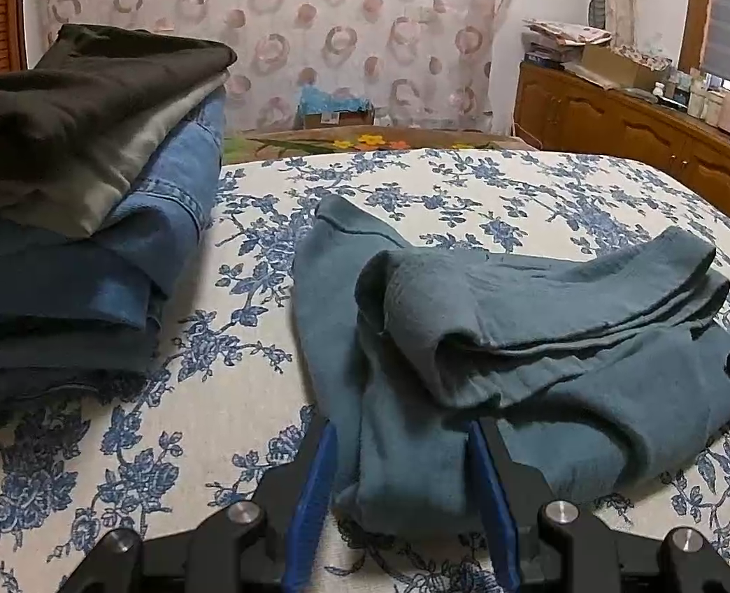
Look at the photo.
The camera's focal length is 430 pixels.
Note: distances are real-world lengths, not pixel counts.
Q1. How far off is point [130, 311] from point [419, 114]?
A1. Roughly 210.2 centimetres

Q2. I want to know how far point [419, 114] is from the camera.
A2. Roughly 200.8 centimetres

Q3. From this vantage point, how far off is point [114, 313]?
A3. Roughly 14.5 centimetres

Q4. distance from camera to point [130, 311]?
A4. Roughly 15.0 centimetres

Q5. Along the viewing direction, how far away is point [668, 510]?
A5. Roughly 11.6 centimetres

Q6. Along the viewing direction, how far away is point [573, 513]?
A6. Roughly 6.7 centimetres

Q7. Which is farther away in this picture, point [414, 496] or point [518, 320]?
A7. Point [518, 320]

